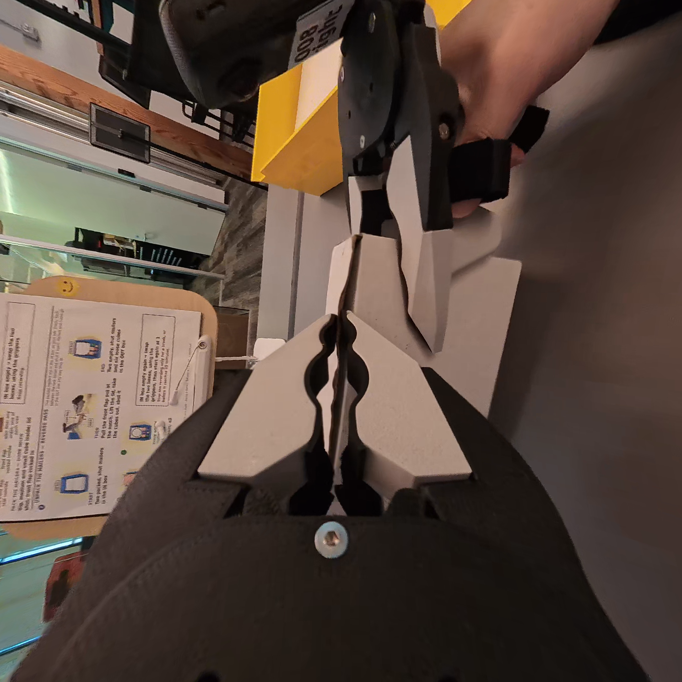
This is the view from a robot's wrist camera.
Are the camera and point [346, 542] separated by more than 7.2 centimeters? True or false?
False.

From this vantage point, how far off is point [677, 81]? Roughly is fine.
15 centimeters.

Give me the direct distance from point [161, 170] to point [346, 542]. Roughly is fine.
452 centimeters.

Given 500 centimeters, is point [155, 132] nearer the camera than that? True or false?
True.

